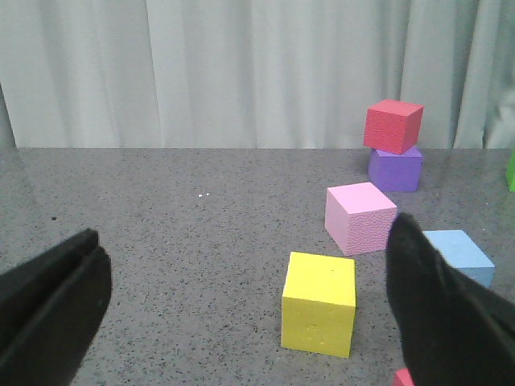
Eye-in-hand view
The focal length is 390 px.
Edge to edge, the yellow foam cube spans 5.8 cm.
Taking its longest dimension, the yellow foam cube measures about 8.3 cm.
